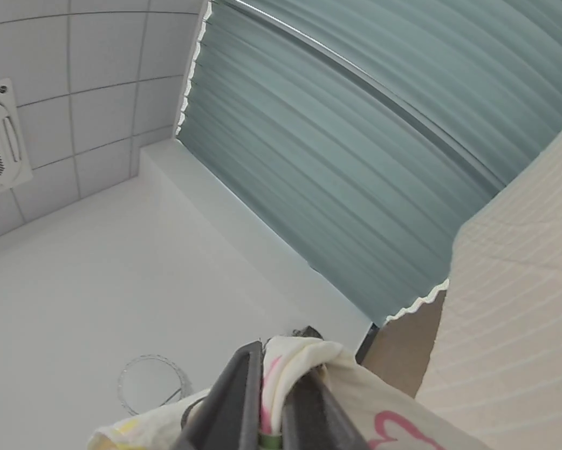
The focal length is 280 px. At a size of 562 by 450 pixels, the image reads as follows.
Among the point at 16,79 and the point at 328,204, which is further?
the point at 328,204

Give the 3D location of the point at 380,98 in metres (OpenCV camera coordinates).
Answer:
(0.638, -0.783, 1.609)

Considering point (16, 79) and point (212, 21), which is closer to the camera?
point (16, 79)

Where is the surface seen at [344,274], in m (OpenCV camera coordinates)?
(0.568, 0.440, 2.454)

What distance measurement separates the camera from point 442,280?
1977 mm

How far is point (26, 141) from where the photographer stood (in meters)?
1.537

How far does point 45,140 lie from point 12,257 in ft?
3.634

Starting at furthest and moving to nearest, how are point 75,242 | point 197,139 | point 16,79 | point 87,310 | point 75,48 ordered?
point 197,139 → point 75,242 → point 87,310 → point 75,48 → point 16,79

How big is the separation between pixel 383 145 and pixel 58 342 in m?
2.781

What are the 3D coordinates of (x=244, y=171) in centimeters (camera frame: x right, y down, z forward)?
(-34.0, -50.1, 257.2)

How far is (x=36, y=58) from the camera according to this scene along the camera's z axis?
119.5 centimetres

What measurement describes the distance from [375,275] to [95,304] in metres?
2.338

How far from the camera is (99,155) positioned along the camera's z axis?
2265mm

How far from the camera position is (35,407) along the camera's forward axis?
1352 mm

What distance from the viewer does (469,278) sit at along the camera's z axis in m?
0.969

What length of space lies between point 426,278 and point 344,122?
4.371ft

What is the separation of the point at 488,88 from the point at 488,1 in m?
0.473

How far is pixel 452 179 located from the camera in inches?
63.14

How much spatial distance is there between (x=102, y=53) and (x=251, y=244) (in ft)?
6.497

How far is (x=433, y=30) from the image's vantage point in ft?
4.071

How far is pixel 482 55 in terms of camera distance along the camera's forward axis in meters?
1.164

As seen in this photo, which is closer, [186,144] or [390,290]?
[390,290]

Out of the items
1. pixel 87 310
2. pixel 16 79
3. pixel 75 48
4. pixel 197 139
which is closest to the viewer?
pixel 16 79
